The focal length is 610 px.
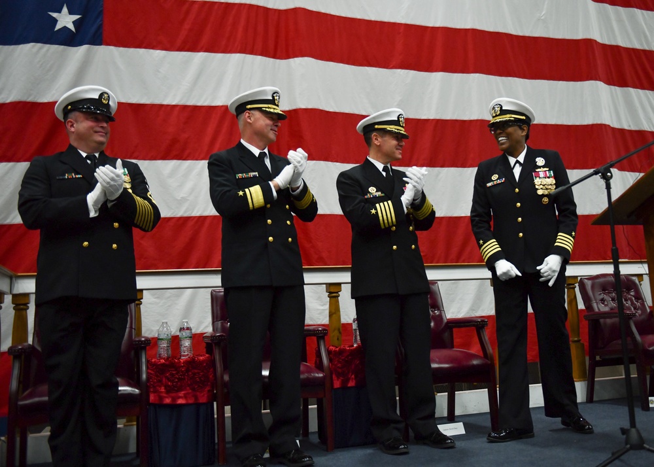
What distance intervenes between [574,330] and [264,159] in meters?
2.51

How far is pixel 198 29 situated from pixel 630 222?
3324mm

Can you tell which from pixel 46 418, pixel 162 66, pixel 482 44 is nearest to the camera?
pixel 46 418

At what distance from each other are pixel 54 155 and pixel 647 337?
3.57 m

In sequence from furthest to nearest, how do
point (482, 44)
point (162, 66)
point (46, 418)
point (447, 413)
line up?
point (482, 44) > point (162, 66) > point (447, 413) > point (46, 418)

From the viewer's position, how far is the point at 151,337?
4.17m

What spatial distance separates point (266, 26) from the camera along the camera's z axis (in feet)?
15.3

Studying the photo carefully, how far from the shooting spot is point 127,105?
4.29 meters

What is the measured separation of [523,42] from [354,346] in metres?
3.54

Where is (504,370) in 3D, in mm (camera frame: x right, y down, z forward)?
(870, 671, 2990)

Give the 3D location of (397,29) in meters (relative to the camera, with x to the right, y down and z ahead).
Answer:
(0.59, -1.70, 5.06)

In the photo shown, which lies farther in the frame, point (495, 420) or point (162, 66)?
point (162, 66)

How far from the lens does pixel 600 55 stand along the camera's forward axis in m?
5.55

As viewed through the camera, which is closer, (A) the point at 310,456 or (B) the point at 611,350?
(A) the point at 310,456

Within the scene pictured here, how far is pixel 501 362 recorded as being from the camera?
119 inches

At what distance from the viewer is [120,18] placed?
14.3 feet

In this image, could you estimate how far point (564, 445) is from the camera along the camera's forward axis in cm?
274

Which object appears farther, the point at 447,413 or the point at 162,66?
the point at 162,66

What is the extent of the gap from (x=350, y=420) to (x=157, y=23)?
10.3 feet

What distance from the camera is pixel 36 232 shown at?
4.02 metres

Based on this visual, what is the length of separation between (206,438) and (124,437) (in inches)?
23.0

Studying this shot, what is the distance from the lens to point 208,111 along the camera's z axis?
4.45 m

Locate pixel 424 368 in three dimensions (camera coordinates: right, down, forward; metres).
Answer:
(0.47, 0.65, 2.94)
